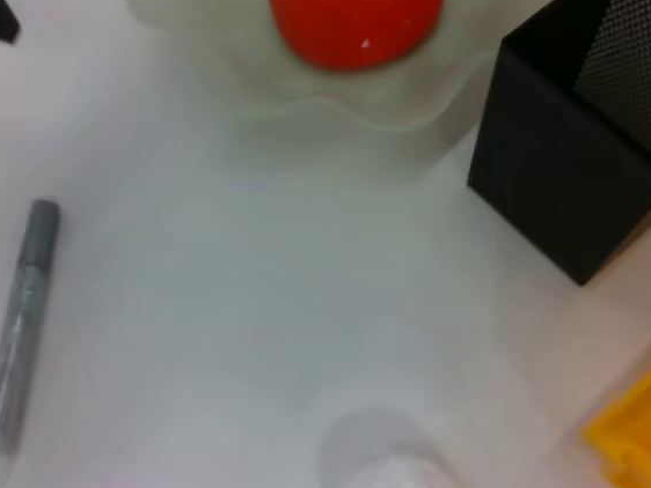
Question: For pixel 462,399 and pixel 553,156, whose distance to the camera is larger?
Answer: pixel 462,399

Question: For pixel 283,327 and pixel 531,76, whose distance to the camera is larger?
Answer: pixel 283,327

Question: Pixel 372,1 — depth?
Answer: 12.8 inches

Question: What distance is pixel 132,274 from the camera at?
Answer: 13.2 inches

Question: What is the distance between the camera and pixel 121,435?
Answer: 12.1 inches

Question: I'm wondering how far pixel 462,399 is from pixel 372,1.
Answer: 7.3 inches

